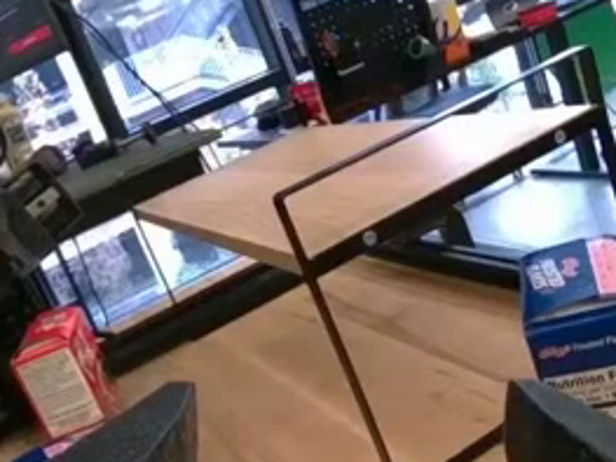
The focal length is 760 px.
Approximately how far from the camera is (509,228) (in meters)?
3.143

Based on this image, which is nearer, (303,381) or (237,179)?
(303,381)

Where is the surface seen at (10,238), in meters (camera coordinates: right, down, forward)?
(-0.211, 0.005, 0.535)

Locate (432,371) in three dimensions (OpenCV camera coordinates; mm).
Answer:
(86, 98, 528)

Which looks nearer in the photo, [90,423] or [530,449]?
[530,449]

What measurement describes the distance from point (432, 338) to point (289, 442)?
141 millimetres

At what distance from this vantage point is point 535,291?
296mm

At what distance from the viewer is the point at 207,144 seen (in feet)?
3.969

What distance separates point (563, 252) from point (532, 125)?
0.468ft

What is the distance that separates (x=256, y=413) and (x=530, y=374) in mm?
205

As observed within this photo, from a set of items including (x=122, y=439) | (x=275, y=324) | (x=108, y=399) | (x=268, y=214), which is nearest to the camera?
(x=122, y=439)

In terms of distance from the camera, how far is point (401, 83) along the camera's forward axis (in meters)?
2.474

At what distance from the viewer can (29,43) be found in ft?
3.795

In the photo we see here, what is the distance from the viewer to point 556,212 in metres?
3.093

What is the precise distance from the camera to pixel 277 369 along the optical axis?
0.626 metres

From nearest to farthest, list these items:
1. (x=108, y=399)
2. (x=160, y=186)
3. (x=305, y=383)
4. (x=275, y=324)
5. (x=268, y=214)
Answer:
(x=268, y=214) < (x=108, y=399) < (x=305, y=383) < (x=275, y=324) < (x=160, y=186)

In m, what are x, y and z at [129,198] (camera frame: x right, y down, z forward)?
(-0.269, -0.048, 1.149)

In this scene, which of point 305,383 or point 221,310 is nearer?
point 305,383

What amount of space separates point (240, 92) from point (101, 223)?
257.6cm

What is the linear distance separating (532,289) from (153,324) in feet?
1.857

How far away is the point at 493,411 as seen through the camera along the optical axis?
1.487 ft

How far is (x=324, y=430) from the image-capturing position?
507 millimetres

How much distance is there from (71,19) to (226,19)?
2550mm
